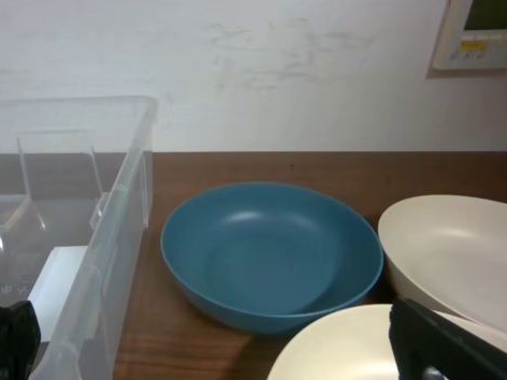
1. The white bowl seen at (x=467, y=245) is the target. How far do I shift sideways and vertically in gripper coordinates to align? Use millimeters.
You'd move 285 mm to the right and 138 mm down.
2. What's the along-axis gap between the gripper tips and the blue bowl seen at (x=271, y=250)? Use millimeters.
I'd say 245 mm.
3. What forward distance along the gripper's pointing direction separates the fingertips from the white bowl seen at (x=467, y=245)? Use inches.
Around 9.8 in to go.
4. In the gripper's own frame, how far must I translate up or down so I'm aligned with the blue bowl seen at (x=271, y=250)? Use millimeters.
The up/down move of the end effector in its own frame that lines it up with the blue bowl seen at (x=271, y=250) is 143 mm down.
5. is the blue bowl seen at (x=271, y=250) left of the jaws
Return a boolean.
false
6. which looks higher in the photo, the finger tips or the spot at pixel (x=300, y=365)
The finger tips are higher in the photo.
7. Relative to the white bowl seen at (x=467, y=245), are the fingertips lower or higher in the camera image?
In the camera image, the fingertips appear lower than the white bowl seen at (x=467, y=245).
